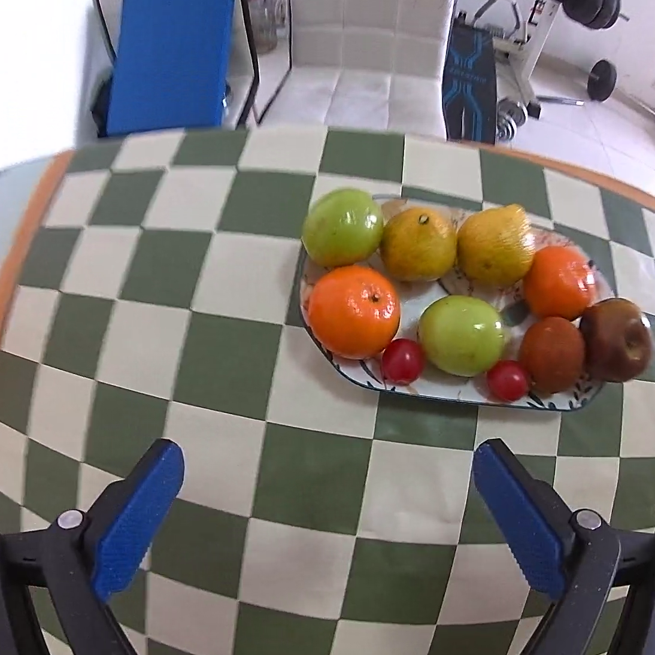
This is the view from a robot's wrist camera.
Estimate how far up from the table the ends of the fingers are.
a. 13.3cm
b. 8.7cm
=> a
